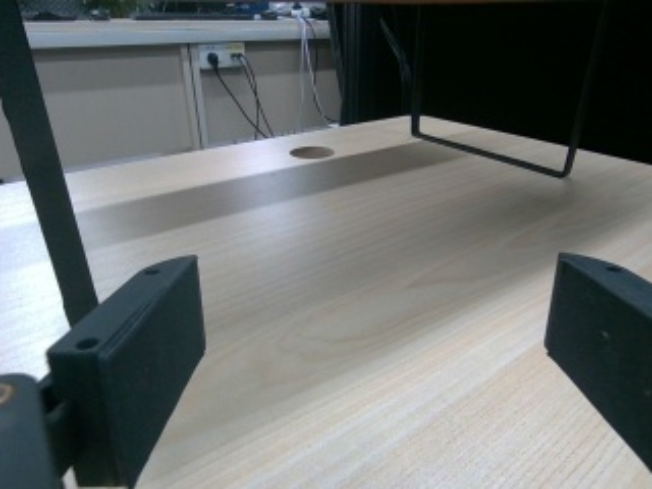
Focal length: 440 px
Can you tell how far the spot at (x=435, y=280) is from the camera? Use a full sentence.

Relative to the camera, the spot at (x=435, y=280) sits at a depth of 23.2cm.

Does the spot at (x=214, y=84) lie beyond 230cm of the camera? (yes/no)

No

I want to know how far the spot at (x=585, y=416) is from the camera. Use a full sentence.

Looking through the camera, the spot at (x=585, y=416) is about 14.7cm away.

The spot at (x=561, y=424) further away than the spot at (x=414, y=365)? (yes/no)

No

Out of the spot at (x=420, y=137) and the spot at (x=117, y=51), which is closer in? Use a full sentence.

The spot at (x=420, y=137) and the spot at (x=117, y=51) differ in depth, and the closer of them is the spot at (x=420, y=137).

